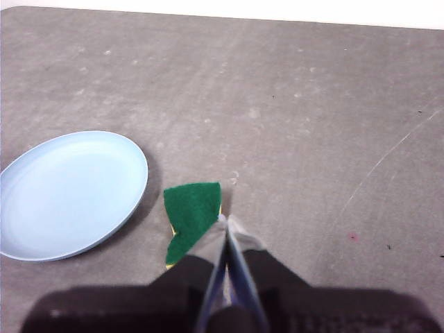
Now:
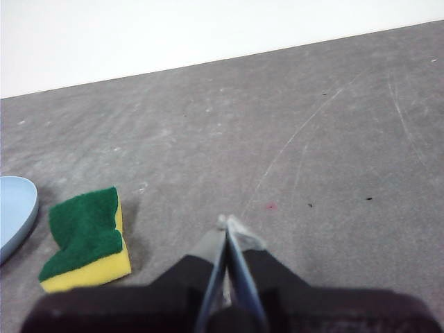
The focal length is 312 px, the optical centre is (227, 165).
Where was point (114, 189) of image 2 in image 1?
[218, 184]
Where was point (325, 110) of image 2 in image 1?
[418, 135]
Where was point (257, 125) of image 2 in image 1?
[346, 132]
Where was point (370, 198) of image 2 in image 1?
[442, 256]
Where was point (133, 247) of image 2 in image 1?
hidden
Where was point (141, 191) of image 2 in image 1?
[233, 181]
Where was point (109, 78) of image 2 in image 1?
[191, 14]
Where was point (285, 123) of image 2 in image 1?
[375, 139]
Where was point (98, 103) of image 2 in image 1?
[182, 48]
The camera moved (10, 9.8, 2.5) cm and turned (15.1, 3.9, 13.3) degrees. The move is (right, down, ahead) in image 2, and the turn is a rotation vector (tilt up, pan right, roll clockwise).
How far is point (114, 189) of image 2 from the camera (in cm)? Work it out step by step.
In image 1: (218, 184)
Lens distortion: small
Corrected for the turn = (218, 184) rotated by (-15.1, -3.9, -13.3) degrees = (210, 274)
Disparity in x = 210 - 114 = 96 px
Pixels from centre = 210 - 227 = -17 px
Depth = (focal length * move right - pixels from centre * move ahead) / disparity = (312 * 10 - (-17) * 2.5) / 96 = (3120 - (-42.5)) / 96 = 3162.5 / 96 = 32.9 cm
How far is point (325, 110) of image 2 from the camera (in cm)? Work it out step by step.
In image 1: (418, 135)
Lens distortion: small
Corrected for the turn = (418, 135) rotated by (-15.1, -3.9, -13.3) degrees = (387, 177)
Disparity in y = 177 - 110 = 67 px
Pixels from centre = 177 - 165 = 12 px
Depth = (focal length * move down - pixels from centre * move ahead) / disparity = (312 * 9.8 - 12 * 2.5) / 67 = (3057.6 - 30) / 67 = 3027.6 / 67 = 45.2 cm
